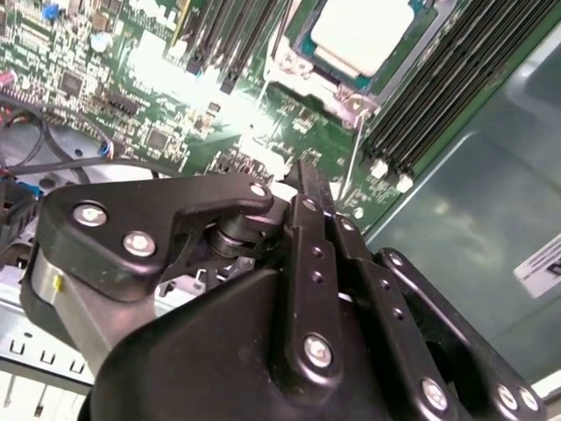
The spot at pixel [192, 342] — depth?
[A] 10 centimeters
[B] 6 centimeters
B
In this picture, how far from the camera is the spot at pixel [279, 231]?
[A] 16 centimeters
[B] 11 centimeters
B
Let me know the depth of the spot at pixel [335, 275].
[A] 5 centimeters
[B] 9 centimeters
B
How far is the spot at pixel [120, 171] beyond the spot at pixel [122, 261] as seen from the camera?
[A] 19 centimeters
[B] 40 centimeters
A
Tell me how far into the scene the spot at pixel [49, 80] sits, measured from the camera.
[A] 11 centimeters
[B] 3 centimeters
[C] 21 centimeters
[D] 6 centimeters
C
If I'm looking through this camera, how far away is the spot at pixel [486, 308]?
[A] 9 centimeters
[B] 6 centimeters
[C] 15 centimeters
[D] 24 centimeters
C
